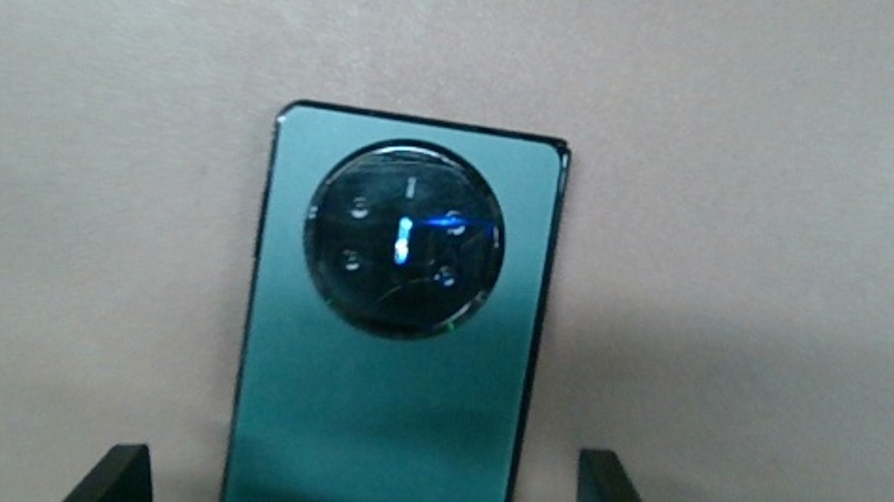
1. distance from camera to the dark green phone at pixel (386, 408)? Answer in inches. Just the number.
6.8
2. How far above or below the gripper's pointing line is the dark green phone at pixel (386, 408) in the wrist camera image? Answer in inches. Just the number. Count down as positive.
-0.4
